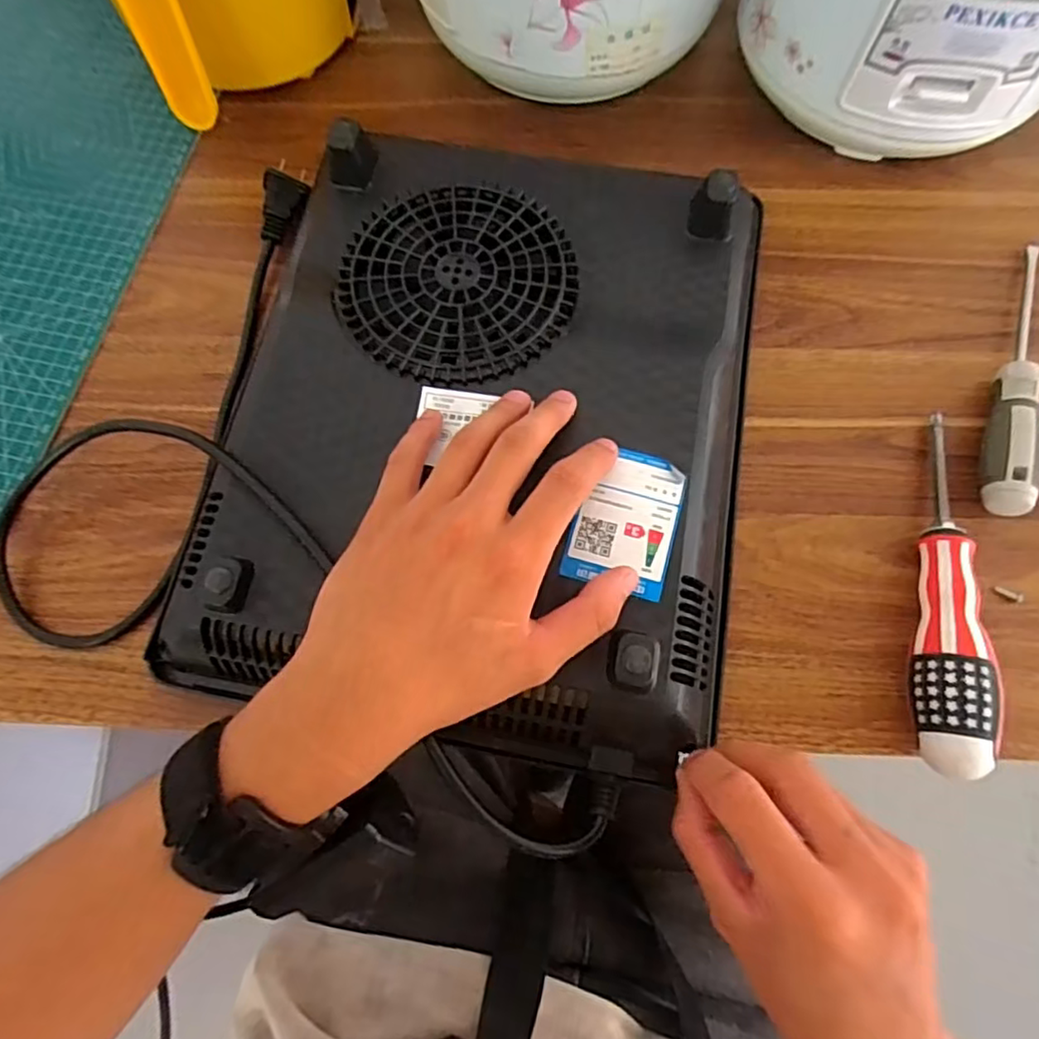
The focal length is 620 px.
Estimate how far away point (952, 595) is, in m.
0.292
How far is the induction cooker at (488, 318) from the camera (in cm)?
31.6
